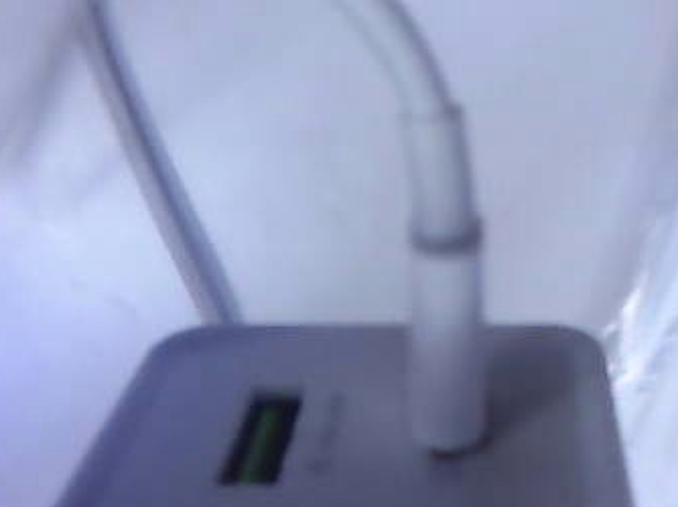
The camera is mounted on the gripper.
**the camera and the spot at pixel (561, 45) more than 0.3 m apart? Write 1 for yes and 0 for no.**
0

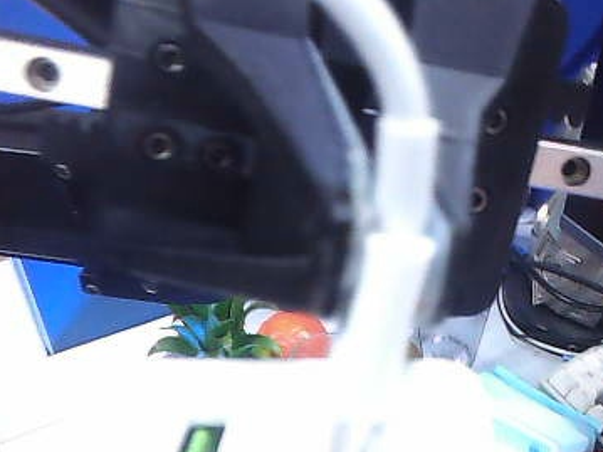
**the camera and the spot at pixel (247, 180) more than 0.2 m apart? Write 1 for yes and 0 for no.**
0

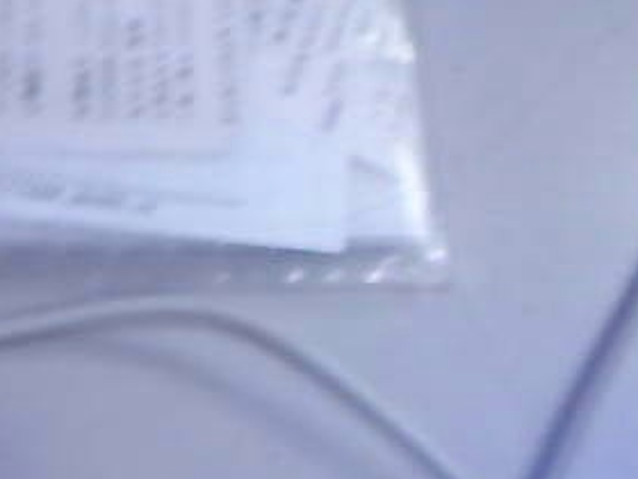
**the camera and the spot at pixel (636, 395) more than 0.1 m apart? Write 1 for yes and 0 for no.**
1

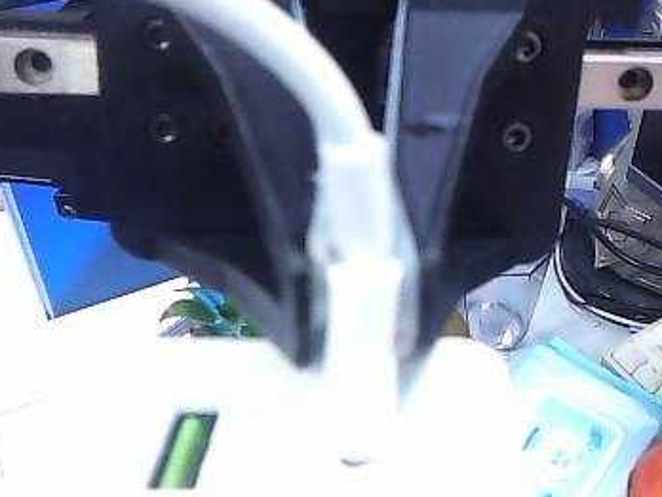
**the camera and the blue packet located at (579, 456) more than 1.1 m apart? Write 1 for yes and 0 for no.**
0

